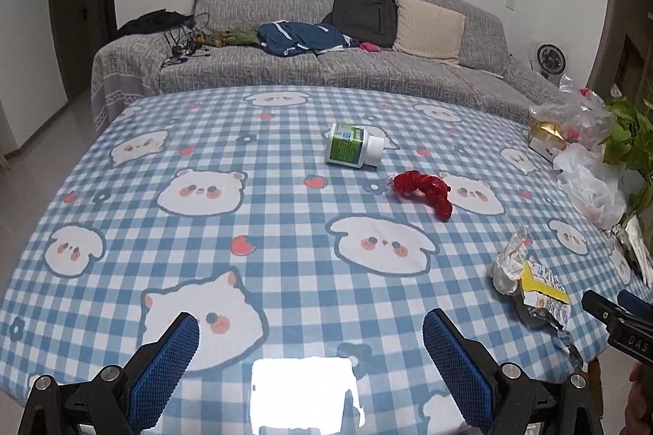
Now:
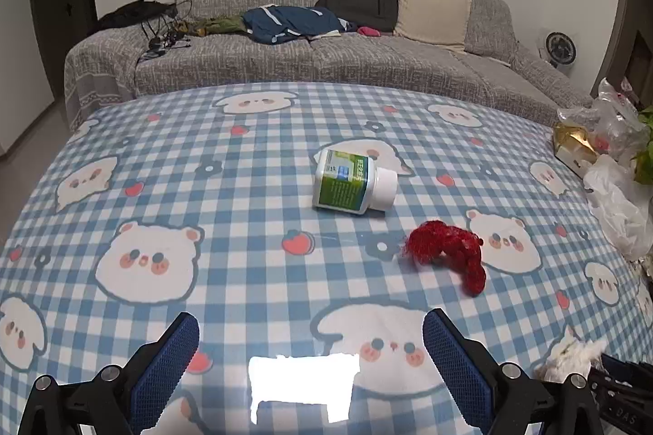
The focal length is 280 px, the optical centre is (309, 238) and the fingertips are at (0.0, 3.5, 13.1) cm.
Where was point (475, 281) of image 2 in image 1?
[443, 208]
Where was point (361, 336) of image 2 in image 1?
[361, 234]
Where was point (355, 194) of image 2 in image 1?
[355, 150]
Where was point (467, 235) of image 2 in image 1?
[436, 179]
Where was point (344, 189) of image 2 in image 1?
[347, 147]
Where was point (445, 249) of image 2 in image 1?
[419, 186]
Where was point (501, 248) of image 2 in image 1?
[467, 196]
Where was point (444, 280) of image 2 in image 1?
[420, 209]
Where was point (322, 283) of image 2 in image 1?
[333, 204]
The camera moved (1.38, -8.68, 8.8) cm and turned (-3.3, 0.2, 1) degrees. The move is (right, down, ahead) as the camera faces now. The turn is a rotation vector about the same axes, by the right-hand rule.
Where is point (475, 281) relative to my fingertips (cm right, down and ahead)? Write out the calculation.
Same point in image 1: (443, 208)
Lens distortion: too large to triangulate
Depth by eye ≈ 19.8 cm
Right of the camera ≈ 13.6 cm
Down from the camera ≈ 3.5 cm
From the fingertips = (right, down, depth) − fingertips = (13.6, 3.5, 19.8) − (0.0, 3.5, 13.1) = (13.6, 0.0, 6.7) cm
Between the fingers? no
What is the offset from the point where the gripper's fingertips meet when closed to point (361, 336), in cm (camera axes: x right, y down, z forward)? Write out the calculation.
Same point in image 1: (361, 234)
Lens distortion: small
Corrected for the turn = (361, 234) rotated by (3.3, -0.2, -1) degrees = (360, 217)
Shift in y = 217 − 336 = -119 px
Pixels from centre = 217 − 238 = -21 px
Depth = (focal length × move down − pixels from centre × move ahead) / shift = (280 × (-8.68) − (-21) × 8.8) / (-119) = (-2430.4 − (-184.8)) / (-119) = -2245.6 / (-119) = 18.9 cm
Right of the camera ≈ 3.7 cm
Down from the camera ≈ 6.9 cm
From the fingertips = (right, down, depth) − fingertips = (3.7, 6.9, 18.9) − (0.0, 3.5, 13.1) = (3.7, 3.4, 5.8) cm
Between the fingers? no
